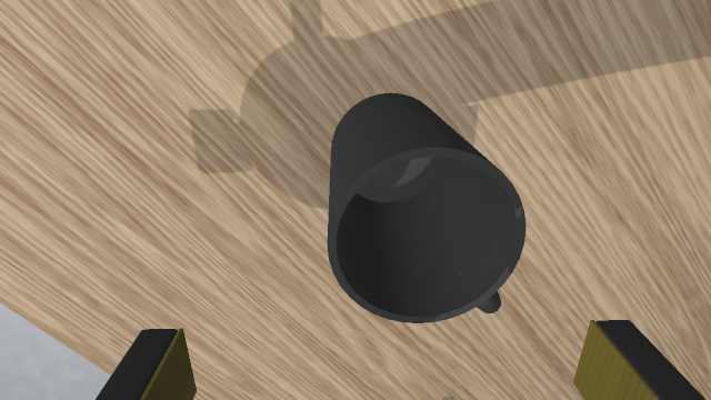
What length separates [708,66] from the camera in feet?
0.754

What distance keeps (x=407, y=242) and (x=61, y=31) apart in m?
0.207

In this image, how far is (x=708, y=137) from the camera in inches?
9.71

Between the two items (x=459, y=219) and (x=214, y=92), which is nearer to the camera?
(x=459, y=219)

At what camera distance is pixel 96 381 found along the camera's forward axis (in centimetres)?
151.7

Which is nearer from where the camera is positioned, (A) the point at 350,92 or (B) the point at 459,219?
(B) the point at 459,219

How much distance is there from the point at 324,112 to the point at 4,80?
171 millimetres

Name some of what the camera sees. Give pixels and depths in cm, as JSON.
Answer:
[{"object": "mug", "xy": [418, 215], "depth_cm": 22.6}]

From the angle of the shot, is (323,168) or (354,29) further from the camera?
(323,168)

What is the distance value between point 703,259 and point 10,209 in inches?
17.85

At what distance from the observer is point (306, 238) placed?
0.262 metres

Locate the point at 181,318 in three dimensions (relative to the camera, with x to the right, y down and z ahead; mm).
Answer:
(-121, 82, 282)

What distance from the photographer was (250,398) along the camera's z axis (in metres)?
0.315

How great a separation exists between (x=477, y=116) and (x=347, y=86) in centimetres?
7.7

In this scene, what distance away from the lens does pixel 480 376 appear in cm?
31.6

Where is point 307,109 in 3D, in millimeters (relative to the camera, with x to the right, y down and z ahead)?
(-27, -51, 229)

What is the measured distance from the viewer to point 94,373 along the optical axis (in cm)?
150.2

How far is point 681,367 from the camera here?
0.322 metres
